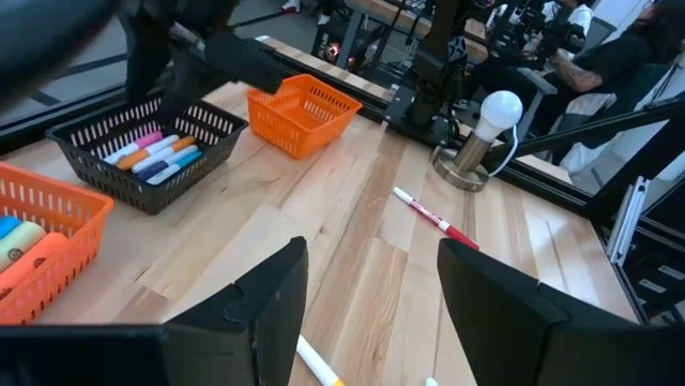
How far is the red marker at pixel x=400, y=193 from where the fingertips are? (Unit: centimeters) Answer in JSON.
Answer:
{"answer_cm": 38.1}
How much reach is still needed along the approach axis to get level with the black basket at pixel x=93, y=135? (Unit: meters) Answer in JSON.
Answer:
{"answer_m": 0.235}
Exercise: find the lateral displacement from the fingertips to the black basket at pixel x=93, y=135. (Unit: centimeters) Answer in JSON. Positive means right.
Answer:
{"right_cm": -25.4}
